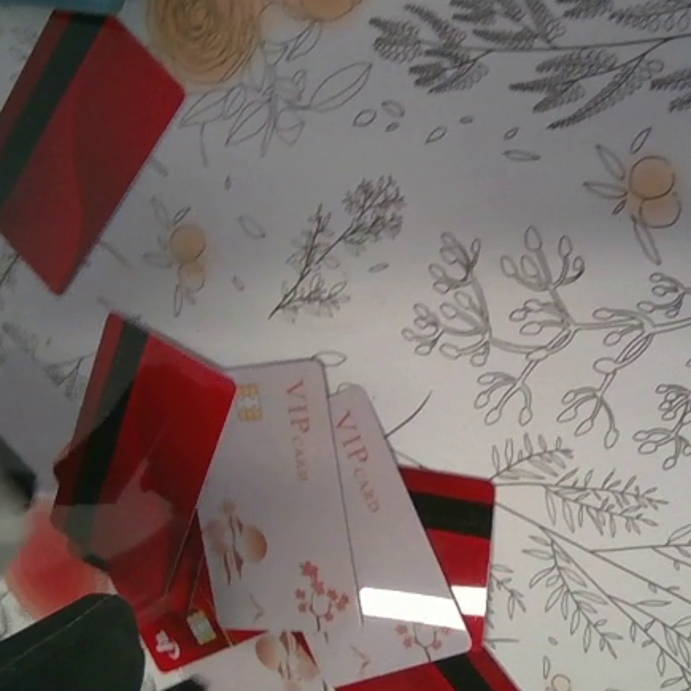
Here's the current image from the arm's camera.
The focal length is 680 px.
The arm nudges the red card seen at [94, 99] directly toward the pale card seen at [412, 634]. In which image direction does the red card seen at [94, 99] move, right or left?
right
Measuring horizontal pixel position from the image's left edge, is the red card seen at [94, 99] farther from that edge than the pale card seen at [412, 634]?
no
